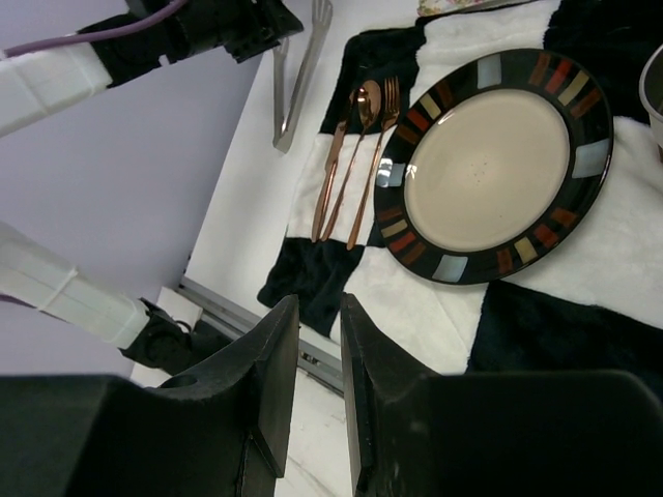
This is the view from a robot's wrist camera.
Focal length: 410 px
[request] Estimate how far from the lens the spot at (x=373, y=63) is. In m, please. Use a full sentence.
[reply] The distance from the camera to the spot at (x=373, y=63) is 0.533 m.
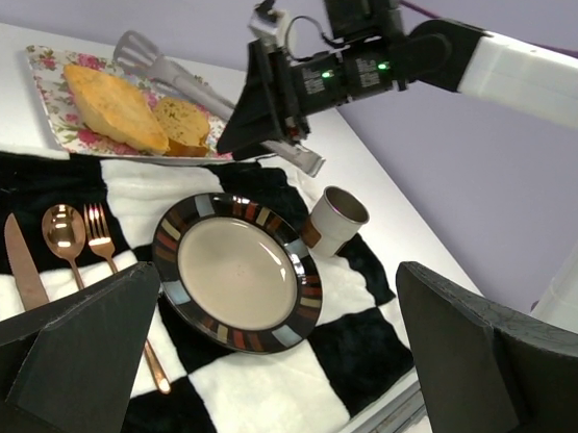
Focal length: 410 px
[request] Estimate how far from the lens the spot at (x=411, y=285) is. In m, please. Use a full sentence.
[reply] The distance from the camera to the spot at (x=411, y=285) is 0.134 m.
